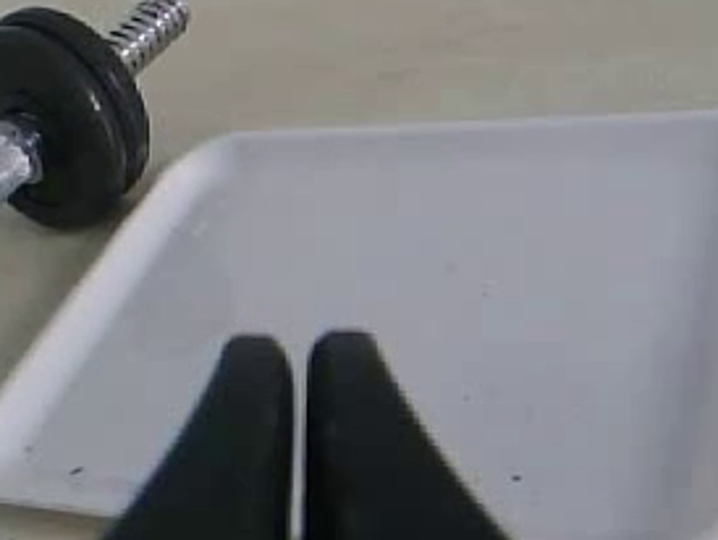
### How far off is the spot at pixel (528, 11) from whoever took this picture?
I'd estimate 0.579 m.

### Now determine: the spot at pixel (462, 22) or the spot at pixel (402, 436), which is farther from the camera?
The spot at pixel (462, 22), I'd say.

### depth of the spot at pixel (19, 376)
Depth: 0.475 m.

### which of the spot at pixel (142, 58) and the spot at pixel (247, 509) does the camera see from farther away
It's the spot at pixel (142, 58).

